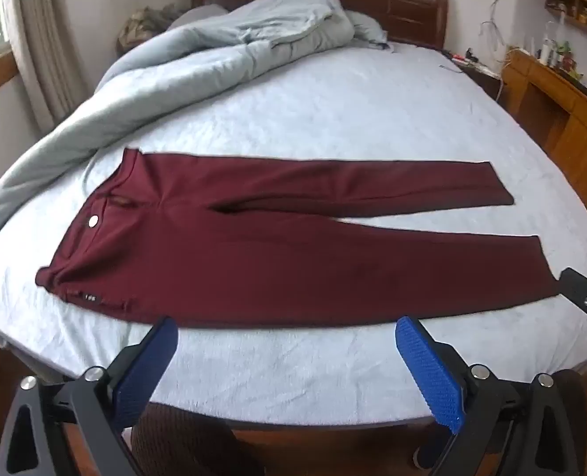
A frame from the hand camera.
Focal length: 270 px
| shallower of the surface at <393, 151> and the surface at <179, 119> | surface at <393, 151> |
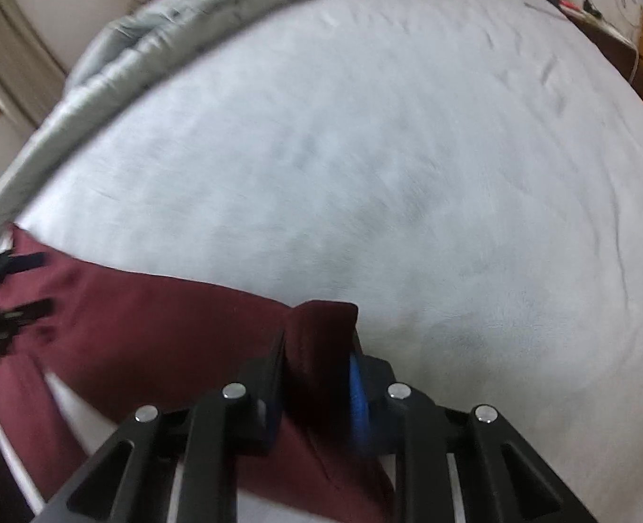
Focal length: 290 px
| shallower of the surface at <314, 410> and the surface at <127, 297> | surface at <314, 410> |
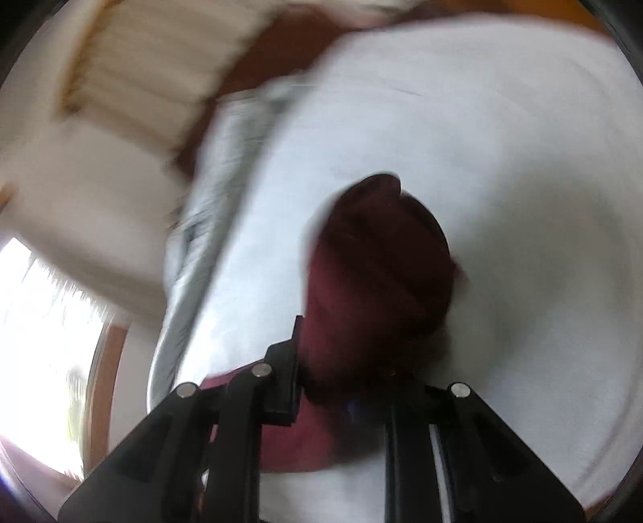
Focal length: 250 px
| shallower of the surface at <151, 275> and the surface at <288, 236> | surface at <288, 236> |
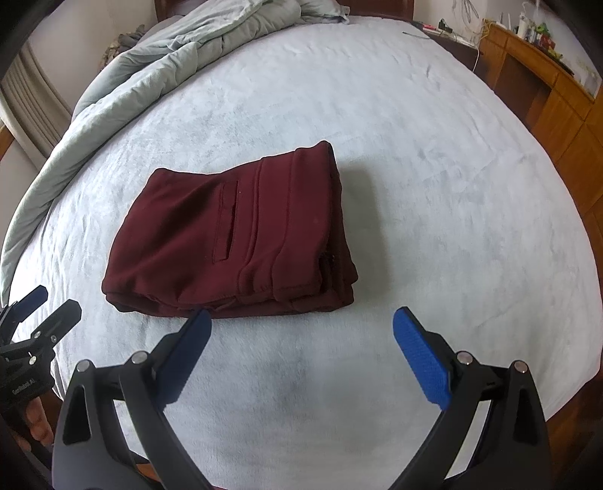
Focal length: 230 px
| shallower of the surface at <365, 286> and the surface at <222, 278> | surface at <222, 278> |
